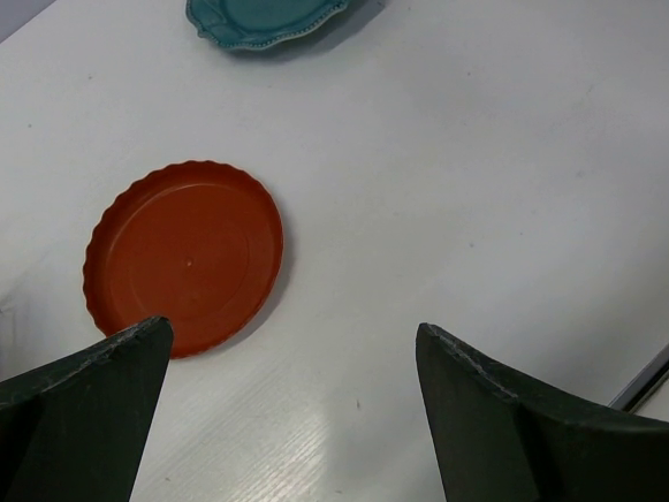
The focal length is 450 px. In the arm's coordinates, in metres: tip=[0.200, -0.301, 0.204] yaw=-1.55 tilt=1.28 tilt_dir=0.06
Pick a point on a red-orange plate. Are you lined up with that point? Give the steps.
Red-orange plate: pixel (187, 246)
Spot straight below the gripper: (341, 405)
Error right in the image ≈ -0.128 m
Error up in the image ≈ 0.133 m
Image right, in the arm's axes = (cos(yaw), sin(yaw)) = (cos(-1.55), sin(-1.55)) = (0.021, -1.000)
Image up, in the arm's axes = (-sin(yaw), cos(yaw)) = (1.000, 0.021)
Move = error right · image right + error up · image up = -0.128 · (0.021, -1.000) + 0.133 · (1.000, 0.021) = (0.130, 0.131) m
New position = tip + move = (0.200, -0.301) + (0.130, 0.131) = (0.330, -0.170) m
Length of the move = √(0.130² + 0.131²) = 0.185 m
Lined up (within 0.02 m)? 0.185 ≥ 0.02, so no
